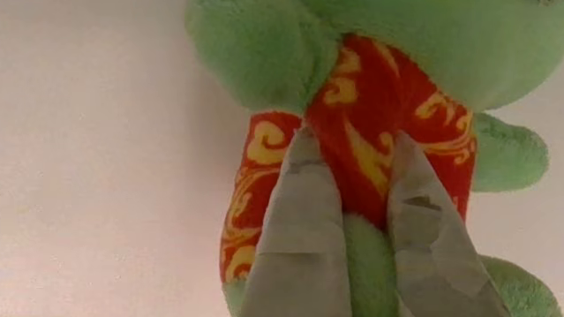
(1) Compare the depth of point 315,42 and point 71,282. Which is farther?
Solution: point 71,282
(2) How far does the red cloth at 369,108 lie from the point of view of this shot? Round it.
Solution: 5 inches
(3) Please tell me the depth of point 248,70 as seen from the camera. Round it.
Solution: 5 inches
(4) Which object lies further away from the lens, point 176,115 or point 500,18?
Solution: point 176,115
